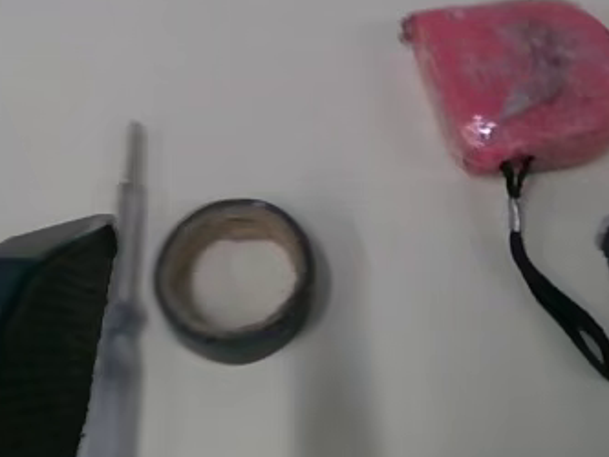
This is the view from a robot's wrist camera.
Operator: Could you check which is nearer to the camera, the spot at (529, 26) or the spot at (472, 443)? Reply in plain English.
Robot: The spot at (472, 443) is nearer.
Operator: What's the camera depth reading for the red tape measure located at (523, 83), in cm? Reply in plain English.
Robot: The depth is 20.7 cm.
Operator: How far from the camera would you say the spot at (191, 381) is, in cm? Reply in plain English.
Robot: Depth: 18.3 cm.
